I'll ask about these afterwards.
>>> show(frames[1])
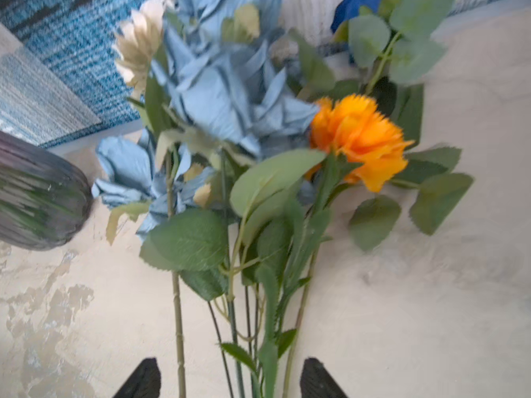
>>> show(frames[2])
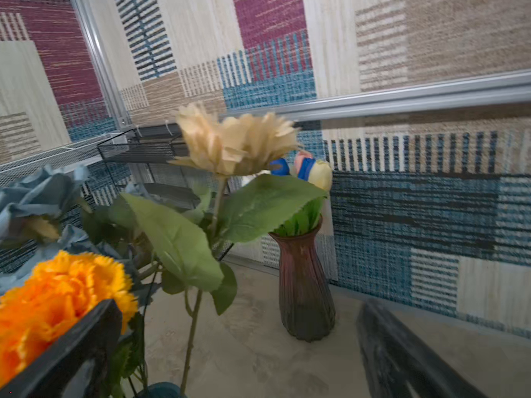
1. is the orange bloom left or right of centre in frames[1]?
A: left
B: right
B
